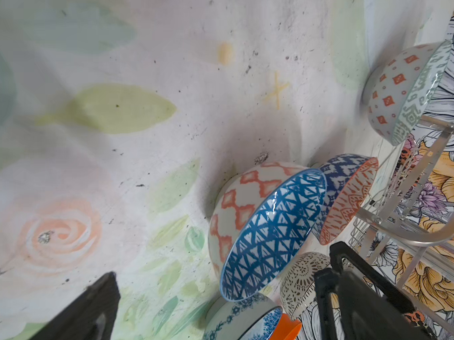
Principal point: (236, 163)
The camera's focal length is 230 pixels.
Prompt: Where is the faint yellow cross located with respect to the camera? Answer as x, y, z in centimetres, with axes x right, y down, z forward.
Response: (4.1, -5.5, 18.8)

